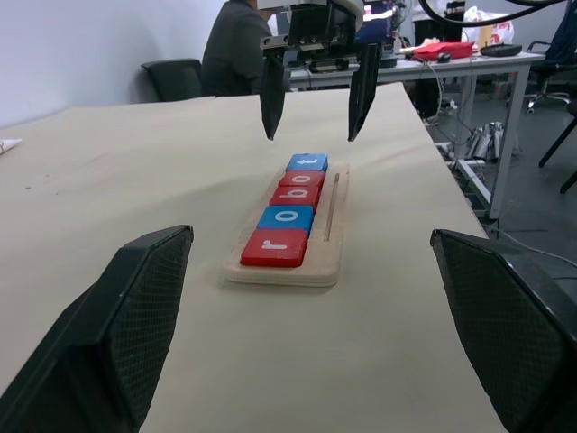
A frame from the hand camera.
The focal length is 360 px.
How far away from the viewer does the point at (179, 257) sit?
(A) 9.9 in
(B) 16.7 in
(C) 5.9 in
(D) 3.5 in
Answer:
D
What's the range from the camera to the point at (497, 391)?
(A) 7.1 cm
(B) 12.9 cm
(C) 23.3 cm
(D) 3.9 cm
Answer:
A
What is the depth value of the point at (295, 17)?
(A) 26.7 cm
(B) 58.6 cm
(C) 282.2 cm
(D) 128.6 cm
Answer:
A
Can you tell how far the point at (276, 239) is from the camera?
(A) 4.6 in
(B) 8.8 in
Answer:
B
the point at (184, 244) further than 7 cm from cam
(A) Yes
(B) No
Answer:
A
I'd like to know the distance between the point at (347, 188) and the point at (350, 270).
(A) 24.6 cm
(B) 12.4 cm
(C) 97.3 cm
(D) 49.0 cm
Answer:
B
